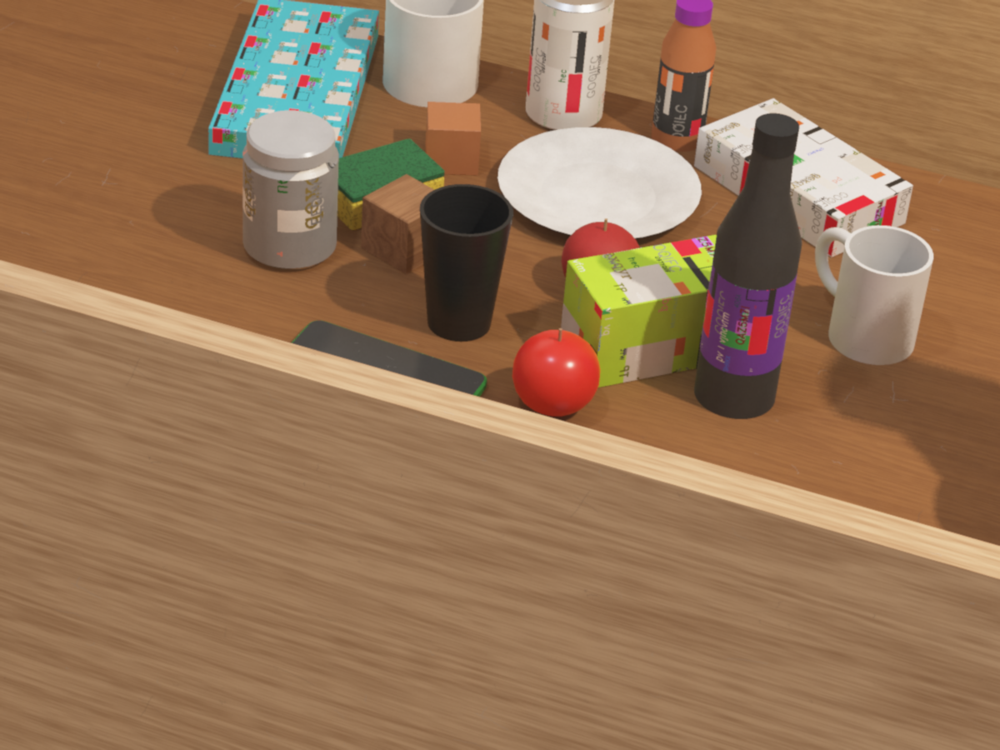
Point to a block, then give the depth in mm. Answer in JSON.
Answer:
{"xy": [395, 223], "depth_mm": 1795}

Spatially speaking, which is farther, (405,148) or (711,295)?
(405,148)

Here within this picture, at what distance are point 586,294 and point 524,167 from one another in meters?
0.258

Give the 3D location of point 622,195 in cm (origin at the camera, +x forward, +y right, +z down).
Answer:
(191.5, 10.0, -14.7)

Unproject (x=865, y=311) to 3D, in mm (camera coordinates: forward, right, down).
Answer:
(1735, 270, -47)

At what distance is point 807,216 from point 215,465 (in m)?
0.903

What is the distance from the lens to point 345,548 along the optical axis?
3.511 ft

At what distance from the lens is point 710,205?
1.919 meters

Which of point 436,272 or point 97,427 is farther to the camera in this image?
point 436,272

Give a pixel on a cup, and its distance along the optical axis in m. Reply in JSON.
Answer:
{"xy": [463, 257], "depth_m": 1.694}

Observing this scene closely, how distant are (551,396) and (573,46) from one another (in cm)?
40.4

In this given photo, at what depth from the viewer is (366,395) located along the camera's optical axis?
1012mm

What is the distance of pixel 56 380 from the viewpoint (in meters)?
1.076

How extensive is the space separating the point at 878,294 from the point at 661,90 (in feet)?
1.078

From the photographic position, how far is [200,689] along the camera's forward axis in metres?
1.163

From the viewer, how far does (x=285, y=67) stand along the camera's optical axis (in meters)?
1.998

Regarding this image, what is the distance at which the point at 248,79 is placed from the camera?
197.8 centimetres

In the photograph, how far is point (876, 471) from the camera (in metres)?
1.661

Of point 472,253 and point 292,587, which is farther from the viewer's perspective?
point 472,253
